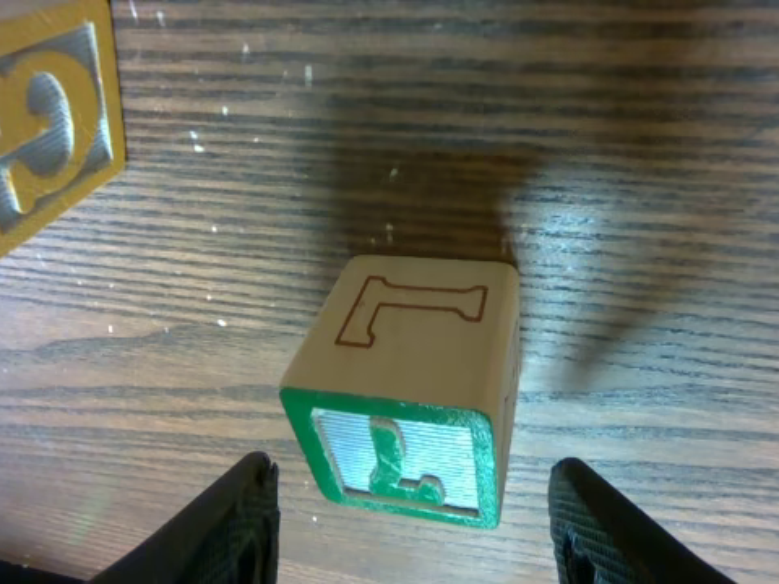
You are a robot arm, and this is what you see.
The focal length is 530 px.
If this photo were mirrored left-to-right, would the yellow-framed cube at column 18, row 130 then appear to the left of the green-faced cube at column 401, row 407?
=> no
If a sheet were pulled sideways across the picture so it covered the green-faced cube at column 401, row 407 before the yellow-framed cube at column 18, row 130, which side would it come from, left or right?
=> right
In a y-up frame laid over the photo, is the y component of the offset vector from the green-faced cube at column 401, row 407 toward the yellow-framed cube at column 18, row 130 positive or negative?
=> positive
